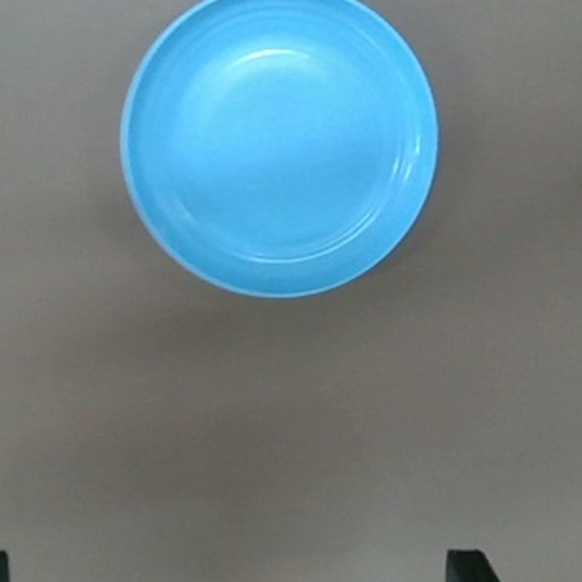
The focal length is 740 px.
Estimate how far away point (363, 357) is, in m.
0.54
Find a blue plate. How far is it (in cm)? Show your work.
Pixel: (281, 111)
Endpoints: (123, 140), (436, 140)
Apparent size = 436 - 123 = 313 px
Real size ~ 19.6 cm
Depth = focal length * real size / apparent size = 740 * 19.6 / 313 = 46.3 cm
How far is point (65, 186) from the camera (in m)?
0.49
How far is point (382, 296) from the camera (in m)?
0.53
